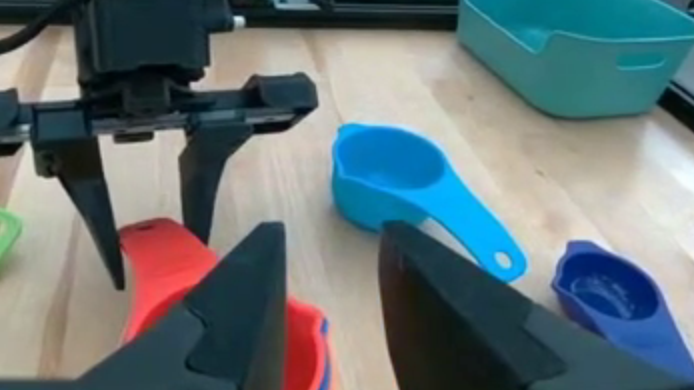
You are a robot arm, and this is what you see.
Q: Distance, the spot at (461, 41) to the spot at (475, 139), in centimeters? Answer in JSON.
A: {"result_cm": 17.3}
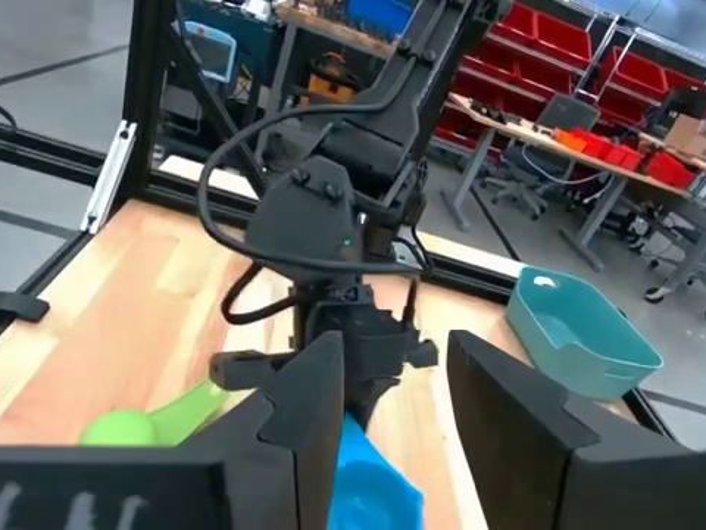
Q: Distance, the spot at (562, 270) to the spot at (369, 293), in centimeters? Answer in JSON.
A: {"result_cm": 324.4}
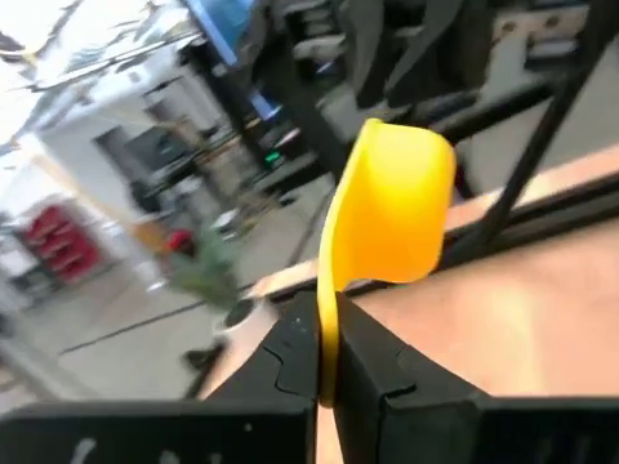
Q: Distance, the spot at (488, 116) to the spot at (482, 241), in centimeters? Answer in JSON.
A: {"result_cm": 44.1}
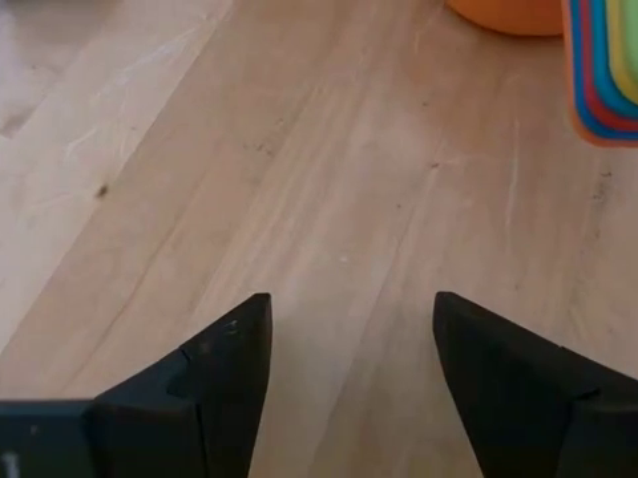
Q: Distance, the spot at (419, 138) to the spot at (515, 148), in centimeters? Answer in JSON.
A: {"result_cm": 3.0}
